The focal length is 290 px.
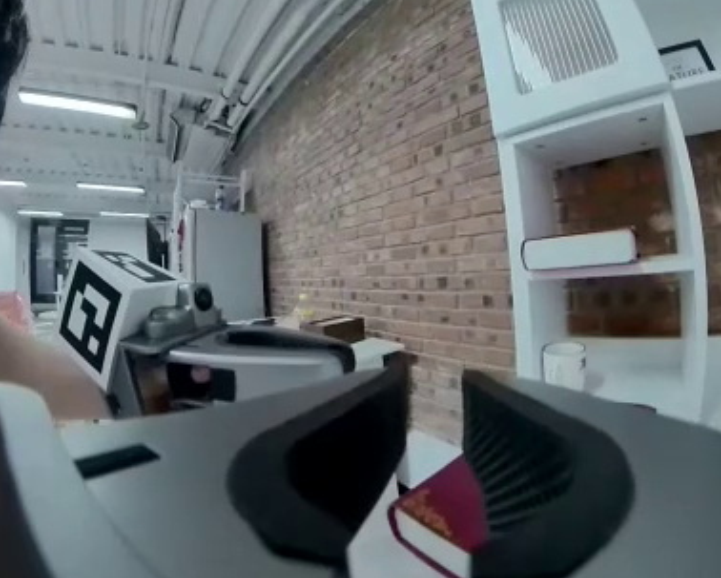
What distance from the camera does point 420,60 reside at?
2.964ft

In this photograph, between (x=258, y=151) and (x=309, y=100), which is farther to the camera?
(x=258, y=151)

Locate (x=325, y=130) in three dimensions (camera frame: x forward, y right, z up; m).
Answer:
(1.506, -0.234, 0.875)

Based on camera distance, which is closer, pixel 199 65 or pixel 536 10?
pixel 536 10

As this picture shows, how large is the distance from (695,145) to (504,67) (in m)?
0.476

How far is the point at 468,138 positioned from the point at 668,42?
625 millimetres

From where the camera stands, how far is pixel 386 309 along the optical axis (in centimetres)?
120.8

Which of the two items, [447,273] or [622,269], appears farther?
[447,273]

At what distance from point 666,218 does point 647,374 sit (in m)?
0.351

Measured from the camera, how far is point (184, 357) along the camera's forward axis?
0.571 ft

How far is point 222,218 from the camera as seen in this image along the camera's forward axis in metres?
2.001

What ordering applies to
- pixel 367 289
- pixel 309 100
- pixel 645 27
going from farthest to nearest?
pixel 309 100 → pixel 367 289 → pixel 645 27

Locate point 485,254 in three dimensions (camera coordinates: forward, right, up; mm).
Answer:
(801, 369, 96)

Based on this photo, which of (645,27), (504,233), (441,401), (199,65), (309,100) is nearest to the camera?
(645,27)

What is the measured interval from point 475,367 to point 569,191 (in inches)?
23.93

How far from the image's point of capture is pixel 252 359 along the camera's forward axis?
0.169 meters

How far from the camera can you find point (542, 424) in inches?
2.72

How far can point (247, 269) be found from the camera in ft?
7.020

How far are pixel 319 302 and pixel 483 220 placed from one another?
3.599 ft

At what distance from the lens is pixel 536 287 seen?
17.50 inches

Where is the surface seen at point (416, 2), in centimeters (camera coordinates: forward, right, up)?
(87.9, 16.7, 124.0)

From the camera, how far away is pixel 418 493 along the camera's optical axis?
24.0 cm

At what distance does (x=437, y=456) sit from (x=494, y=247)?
2.725 feet
